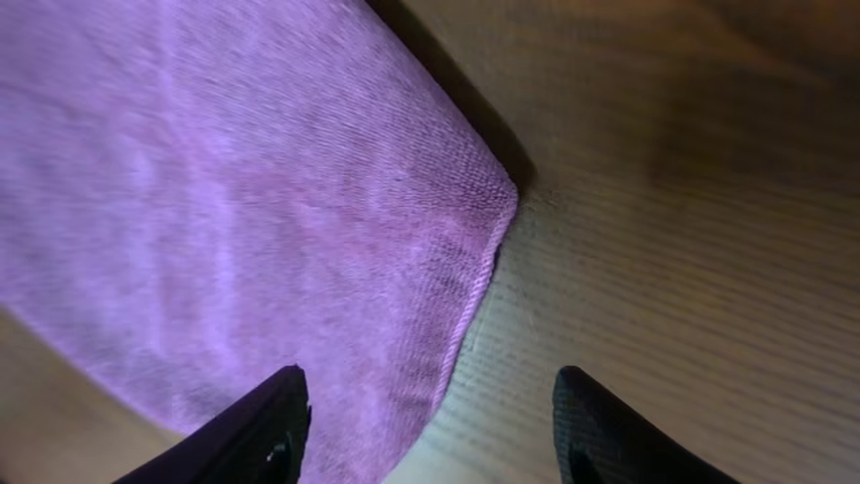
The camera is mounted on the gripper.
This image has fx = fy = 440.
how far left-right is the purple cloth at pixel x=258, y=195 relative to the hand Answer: 68 millimetres left.
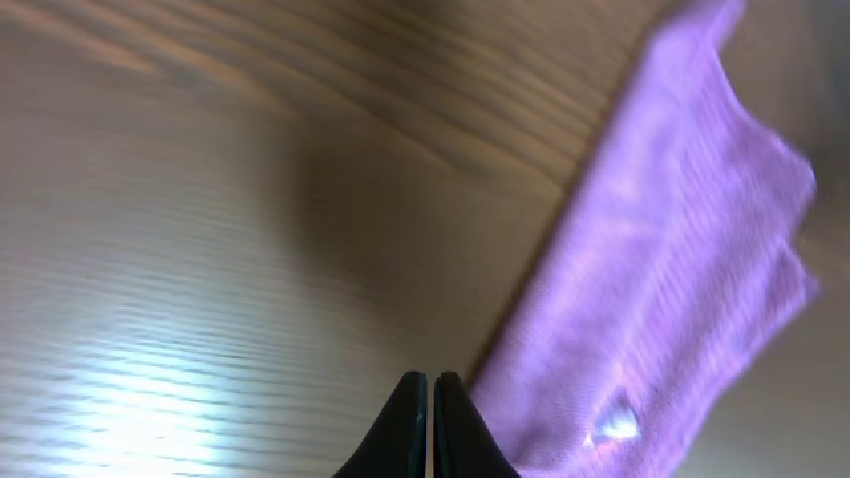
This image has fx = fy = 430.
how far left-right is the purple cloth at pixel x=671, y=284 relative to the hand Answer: 161 millimetres right.
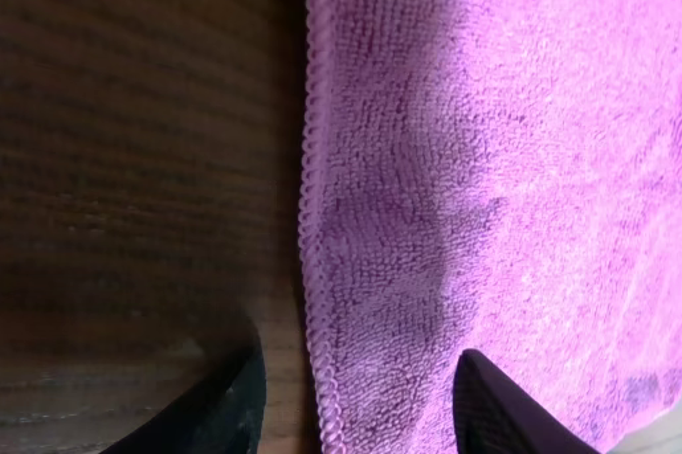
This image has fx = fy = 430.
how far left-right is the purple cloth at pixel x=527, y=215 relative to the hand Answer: 54 millimetres right.
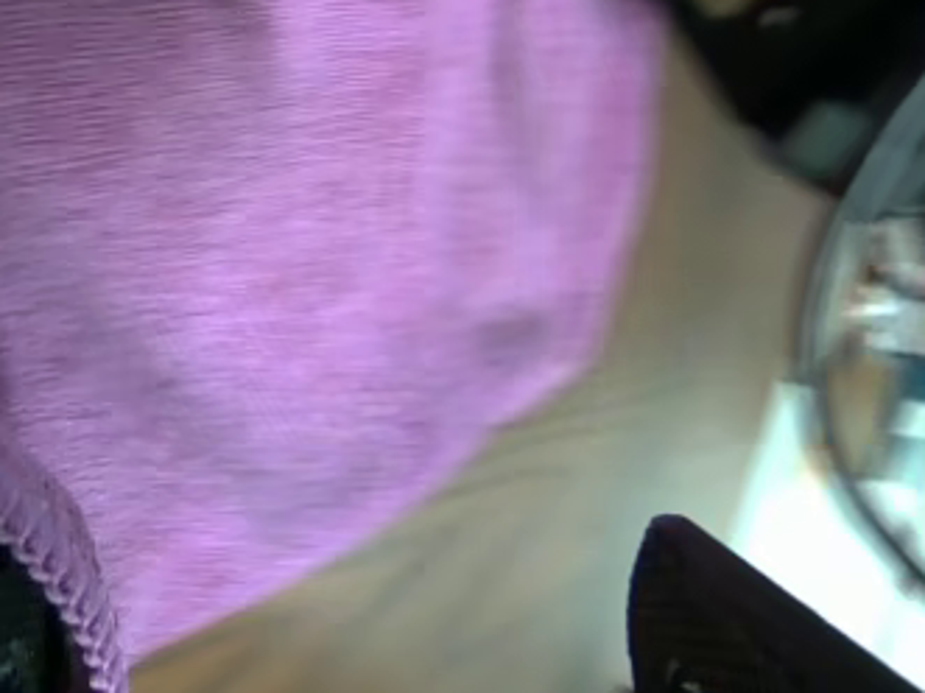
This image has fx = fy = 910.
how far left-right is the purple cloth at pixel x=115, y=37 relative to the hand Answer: 32 millimetres left.
